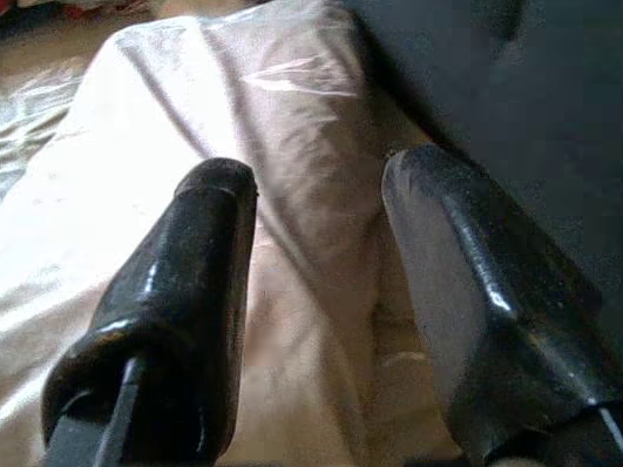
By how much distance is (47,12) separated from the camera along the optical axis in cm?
89.3

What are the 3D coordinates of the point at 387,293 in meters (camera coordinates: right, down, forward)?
(0.070, 0.055, 0.426)

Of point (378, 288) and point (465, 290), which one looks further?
point (378, 288)

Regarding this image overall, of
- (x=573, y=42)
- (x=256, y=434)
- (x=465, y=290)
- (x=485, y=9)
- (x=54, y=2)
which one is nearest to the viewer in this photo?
(x=465, y=290)

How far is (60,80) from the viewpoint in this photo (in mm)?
783

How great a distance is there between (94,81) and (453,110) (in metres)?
0.434

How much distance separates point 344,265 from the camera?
0.368 metres

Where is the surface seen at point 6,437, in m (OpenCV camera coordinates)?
(-0.193, 0.129, 0.302)

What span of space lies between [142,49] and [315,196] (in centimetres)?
36.4

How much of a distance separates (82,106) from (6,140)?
23.1 centimetres

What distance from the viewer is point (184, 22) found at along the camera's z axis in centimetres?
62.4

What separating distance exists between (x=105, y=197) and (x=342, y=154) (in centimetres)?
21.9

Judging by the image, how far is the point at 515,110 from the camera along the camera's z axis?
42.5 cm

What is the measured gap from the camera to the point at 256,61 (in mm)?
523

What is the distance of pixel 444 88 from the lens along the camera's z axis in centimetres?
51.2

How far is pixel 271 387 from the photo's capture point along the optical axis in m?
0.277

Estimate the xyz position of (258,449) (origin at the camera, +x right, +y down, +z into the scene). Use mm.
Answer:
(-30, 124, 269)

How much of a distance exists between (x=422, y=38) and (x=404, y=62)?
5.7cm

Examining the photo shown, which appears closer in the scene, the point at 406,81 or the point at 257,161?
the point at 257,161

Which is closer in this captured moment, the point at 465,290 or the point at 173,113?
the point at 465,290

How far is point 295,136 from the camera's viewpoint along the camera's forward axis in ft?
1.404

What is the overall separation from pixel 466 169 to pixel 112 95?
55.6 cm

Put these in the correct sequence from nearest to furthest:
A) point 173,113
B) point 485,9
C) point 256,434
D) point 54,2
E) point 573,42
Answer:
point 256,434 < point 573,42 < point 485,9 < point 173,113 < point 54,2
